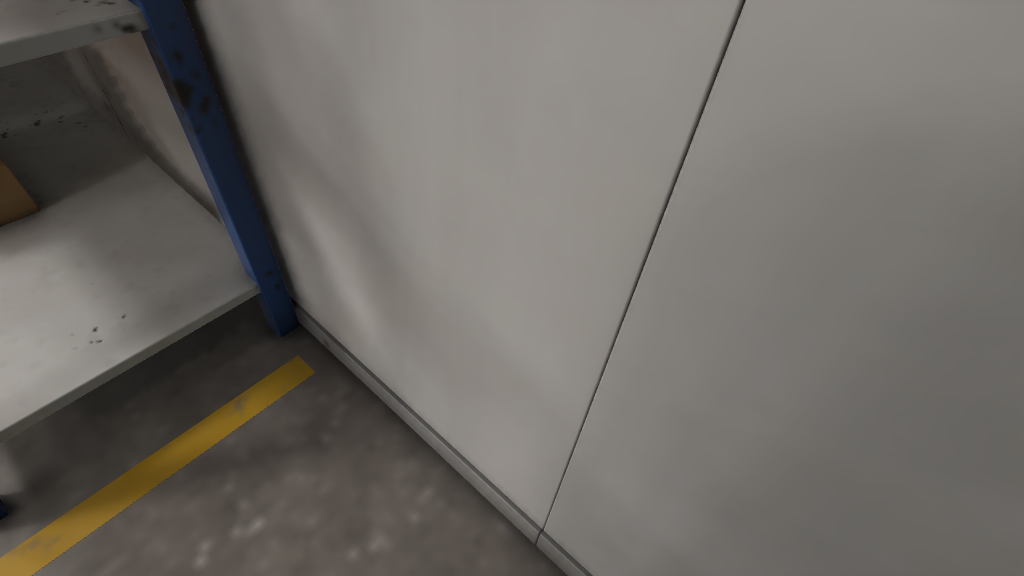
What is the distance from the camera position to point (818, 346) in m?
0.274

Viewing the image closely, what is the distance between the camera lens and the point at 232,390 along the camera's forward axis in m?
0.860

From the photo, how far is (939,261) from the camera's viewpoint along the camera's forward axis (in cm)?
21.5

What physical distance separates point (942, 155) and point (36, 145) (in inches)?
53.92

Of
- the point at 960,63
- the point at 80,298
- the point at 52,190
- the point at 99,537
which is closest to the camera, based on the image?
the point at 960,63

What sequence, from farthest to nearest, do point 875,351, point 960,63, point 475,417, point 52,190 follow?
point 52,190 → point 475,417 → point 875,351 → point 960,63

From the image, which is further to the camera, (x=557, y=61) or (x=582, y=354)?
(x=582, y=354)

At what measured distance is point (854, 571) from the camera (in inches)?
13.66

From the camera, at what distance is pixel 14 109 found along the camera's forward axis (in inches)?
42.80

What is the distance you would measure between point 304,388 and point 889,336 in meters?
0.826

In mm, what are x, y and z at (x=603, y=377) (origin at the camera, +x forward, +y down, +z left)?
(421, 71, -73)

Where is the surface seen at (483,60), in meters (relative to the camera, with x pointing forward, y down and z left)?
(0.324, -0.139, 0.017)

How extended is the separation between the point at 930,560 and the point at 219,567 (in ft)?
2.503

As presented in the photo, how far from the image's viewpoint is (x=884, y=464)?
0.286 meters

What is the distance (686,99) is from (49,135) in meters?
1.285

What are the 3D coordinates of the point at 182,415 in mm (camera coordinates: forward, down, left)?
(825, 199, 515)

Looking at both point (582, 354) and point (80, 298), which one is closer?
point (582, 354)

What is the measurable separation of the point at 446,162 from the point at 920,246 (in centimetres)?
29.9

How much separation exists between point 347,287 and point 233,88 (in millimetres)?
269

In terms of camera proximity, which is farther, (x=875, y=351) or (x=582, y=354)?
(x=582, y=354)

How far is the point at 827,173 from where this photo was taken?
0.226m

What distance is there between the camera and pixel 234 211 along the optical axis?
72.3 centimetres

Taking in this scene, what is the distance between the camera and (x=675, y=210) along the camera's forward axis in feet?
0.946
